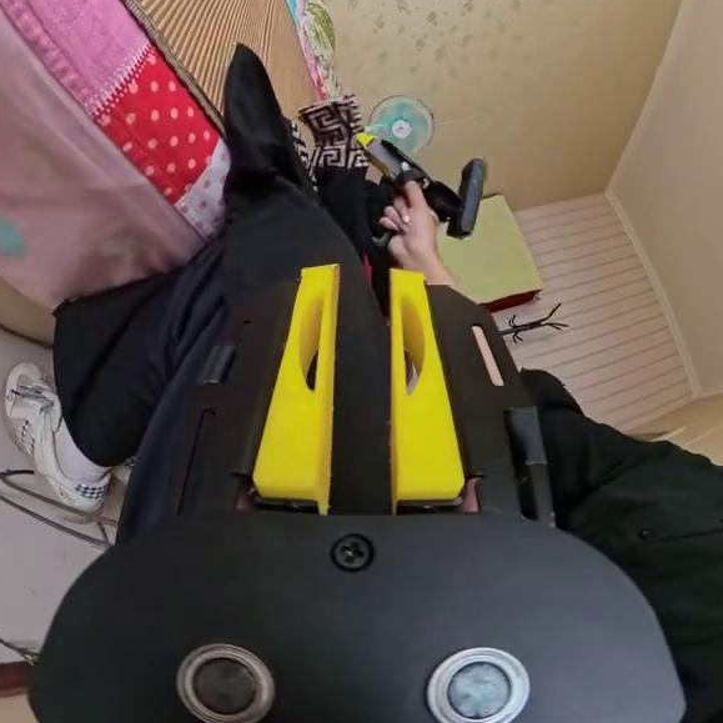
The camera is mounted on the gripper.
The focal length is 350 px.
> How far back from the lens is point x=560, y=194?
340.8 cm
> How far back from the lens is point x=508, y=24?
147.9 cm
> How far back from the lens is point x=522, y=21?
144.8 cm
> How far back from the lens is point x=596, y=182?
324.9 cm
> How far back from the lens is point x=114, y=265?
37.1 cm
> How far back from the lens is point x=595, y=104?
214.4 cm
